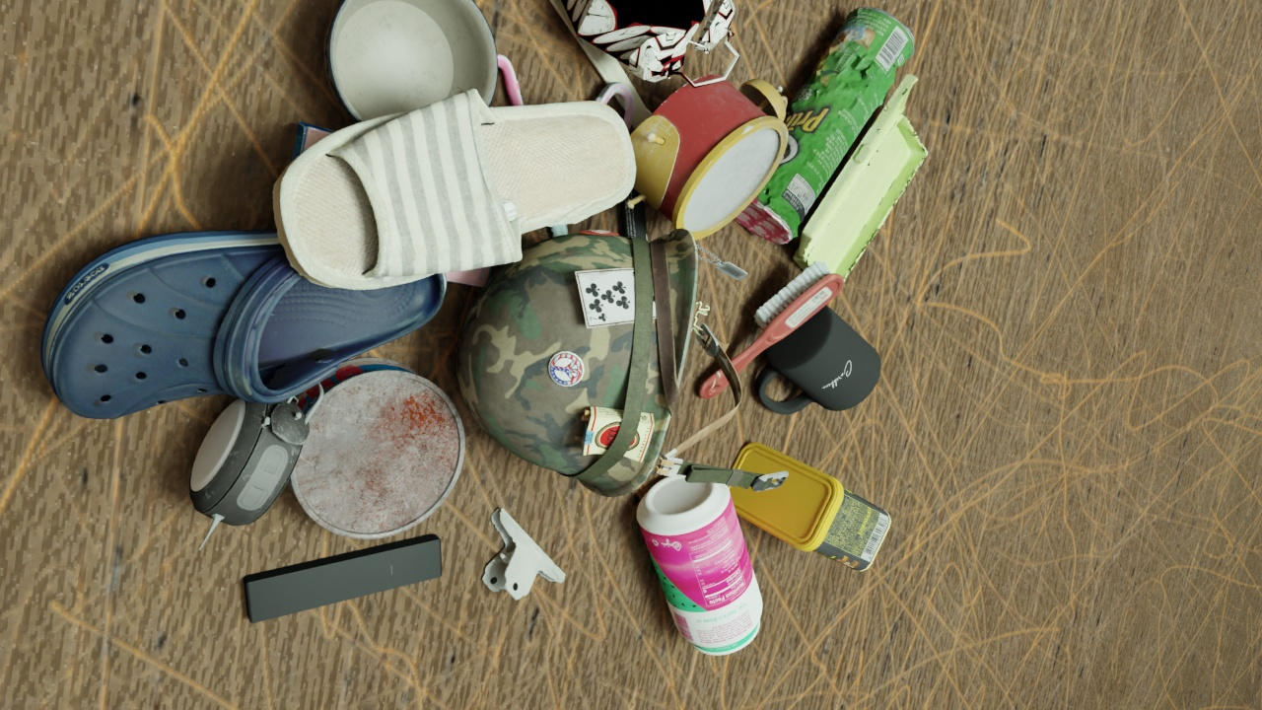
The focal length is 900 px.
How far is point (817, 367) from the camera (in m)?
0.851
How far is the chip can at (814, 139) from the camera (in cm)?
82.2
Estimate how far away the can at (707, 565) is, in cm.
85.6
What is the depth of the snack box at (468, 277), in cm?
65.3
